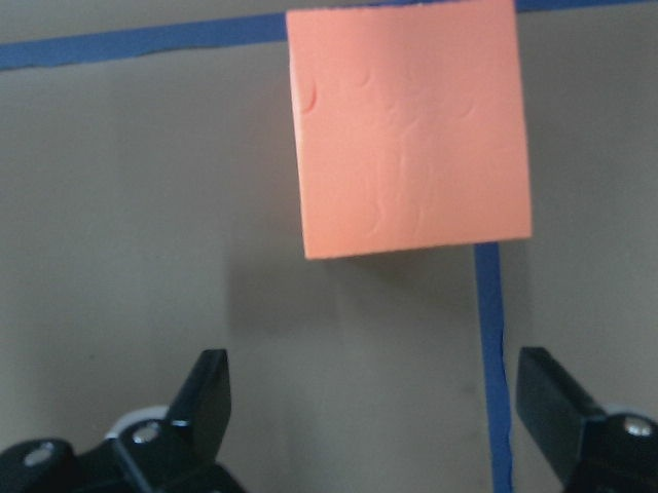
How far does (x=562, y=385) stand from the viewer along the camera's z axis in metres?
0.120

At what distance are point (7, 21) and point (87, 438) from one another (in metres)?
0.158

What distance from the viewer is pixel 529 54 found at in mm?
182

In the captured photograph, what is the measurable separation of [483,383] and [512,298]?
3.7 cm

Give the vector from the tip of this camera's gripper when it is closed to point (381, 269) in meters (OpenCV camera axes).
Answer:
(0.006, -0.029, 0.028)

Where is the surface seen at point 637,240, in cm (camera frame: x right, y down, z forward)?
(12.1, -0.2, 19.3)

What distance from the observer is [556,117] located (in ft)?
0.608

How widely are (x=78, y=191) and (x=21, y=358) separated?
0.224ft

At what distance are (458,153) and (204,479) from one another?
9.6cm

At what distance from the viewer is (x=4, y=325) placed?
0.594 feet

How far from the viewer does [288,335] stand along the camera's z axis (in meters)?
0.188

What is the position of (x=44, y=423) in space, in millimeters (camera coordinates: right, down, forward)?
(-114, 70, 186)

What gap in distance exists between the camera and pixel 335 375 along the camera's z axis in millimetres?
191

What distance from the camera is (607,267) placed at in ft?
0.633

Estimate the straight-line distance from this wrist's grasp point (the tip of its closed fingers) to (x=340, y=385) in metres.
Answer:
0.038

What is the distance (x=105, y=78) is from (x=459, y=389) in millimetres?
180

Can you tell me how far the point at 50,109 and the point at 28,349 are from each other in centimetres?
9.1

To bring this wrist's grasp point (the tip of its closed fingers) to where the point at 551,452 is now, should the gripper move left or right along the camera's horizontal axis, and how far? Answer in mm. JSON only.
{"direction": "right", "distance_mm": 42}

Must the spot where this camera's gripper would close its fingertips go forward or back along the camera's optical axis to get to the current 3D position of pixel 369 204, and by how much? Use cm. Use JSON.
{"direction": "back", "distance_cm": 3.2}

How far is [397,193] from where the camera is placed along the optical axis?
5.02 inches

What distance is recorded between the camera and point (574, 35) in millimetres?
182

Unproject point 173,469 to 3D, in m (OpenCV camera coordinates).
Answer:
(-0.029, 0.039, 0.084)
